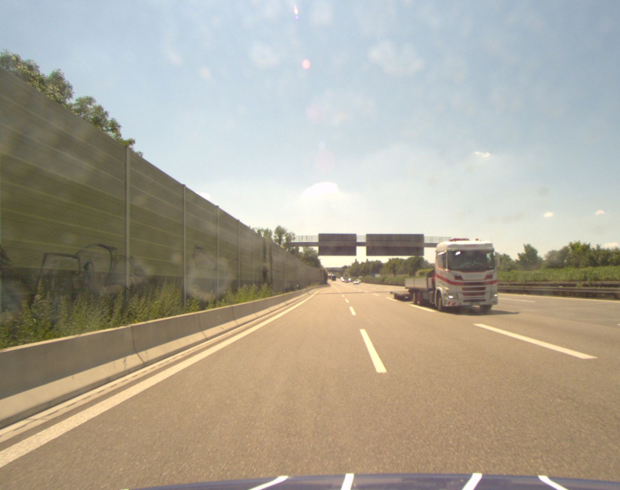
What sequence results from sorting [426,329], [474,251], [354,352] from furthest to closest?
[474,251], [426,329], [354,352]

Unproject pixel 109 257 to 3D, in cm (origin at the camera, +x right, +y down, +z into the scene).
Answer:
(-511, 37, 1047)

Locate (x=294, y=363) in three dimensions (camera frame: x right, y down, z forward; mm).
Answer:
(-280, 2511, 7819)

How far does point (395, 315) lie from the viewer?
1723cm

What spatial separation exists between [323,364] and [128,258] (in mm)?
6782

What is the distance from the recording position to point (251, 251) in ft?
86.5

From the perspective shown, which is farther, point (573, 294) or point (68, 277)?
point (573, 294)

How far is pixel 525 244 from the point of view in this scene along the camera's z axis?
7244cm

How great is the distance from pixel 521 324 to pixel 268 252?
23.5 m

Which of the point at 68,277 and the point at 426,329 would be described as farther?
the point at 426,329

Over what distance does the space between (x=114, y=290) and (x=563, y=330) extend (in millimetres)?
12990

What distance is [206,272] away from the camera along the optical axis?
691 inches

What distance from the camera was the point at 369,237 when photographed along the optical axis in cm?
5985

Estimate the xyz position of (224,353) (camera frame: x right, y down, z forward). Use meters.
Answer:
(-2.10, 2.74, 9.50)

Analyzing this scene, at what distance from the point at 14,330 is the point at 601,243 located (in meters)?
65.7

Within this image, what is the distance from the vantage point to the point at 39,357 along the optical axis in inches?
214

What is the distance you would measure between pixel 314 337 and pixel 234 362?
145 inches

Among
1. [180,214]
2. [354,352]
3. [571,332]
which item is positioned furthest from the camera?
[180,214]

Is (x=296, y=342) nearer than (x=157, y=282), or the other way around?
(x=296, y=342)

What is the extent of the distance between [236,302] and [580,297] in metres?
22.9

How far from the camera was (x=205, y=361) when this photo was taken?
339 inches

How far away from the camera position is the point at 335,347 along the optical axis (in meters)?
9.43

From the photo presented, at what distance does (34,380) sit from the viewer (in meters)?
5.29
